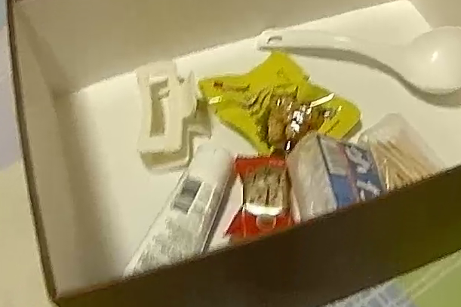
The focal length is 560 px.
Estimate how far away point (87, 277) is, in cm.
33.3
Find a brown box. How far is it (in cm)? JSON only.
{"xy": [329, 267], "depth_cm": 28.6}
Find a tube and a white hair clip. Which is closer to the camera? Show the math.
Tube: pixel (185, 214), depth ≈ 35.0 cm
White hair clip: pixel (159, 116), depth ≈ 40.4 cm
Depths: 35.0 < 40.4
Closer: tube
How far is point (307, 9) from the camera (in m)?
0.463
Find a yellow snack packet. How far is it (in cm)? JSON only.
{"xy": [276, 101], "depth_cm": 40.5}
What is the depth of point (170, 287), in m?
0.247
